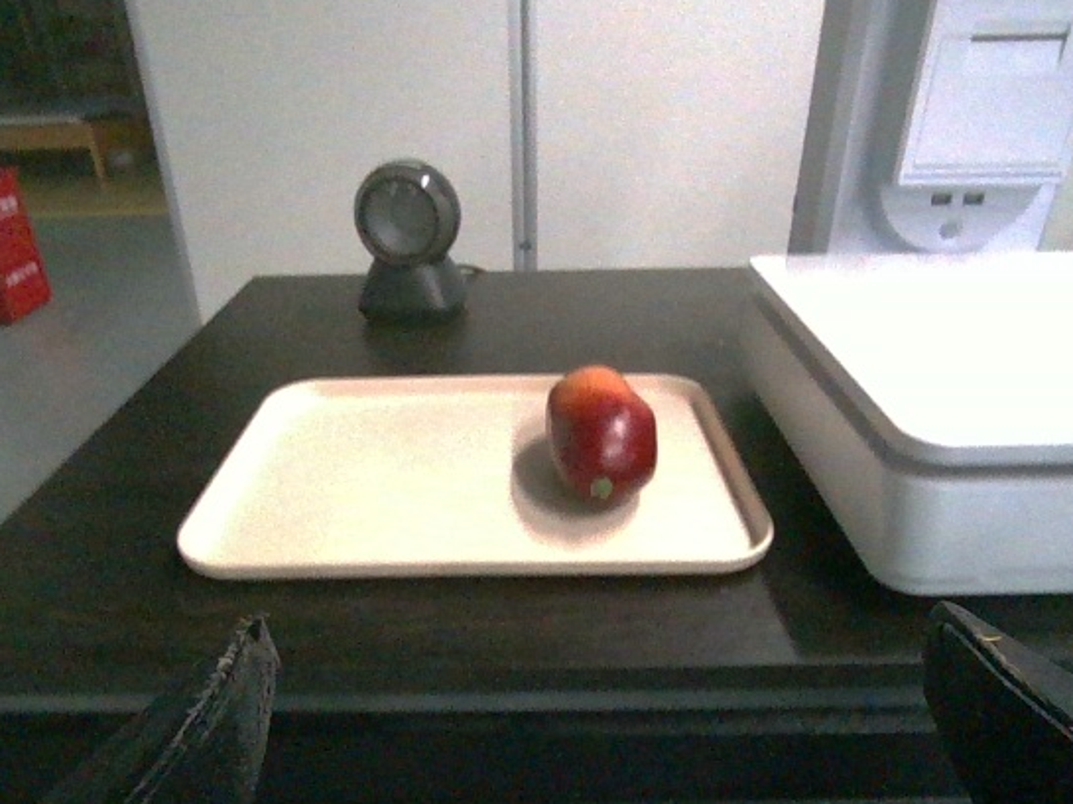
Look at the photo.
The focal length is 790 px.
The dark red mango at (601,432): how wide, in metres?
My estimate is 0.057 m.
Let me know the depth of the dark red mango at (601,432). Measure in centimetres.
Its depth is about 41.1 cm.
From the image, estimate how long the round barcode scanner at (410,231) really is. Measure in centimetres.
That's around 13.5 cm.
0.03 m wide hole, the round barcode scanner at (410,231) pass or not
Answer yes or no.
No
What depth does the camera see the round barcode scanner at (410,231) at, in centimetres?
That's 69.2 cm.
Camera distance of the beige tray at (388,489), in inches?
It's 18.1 in away.
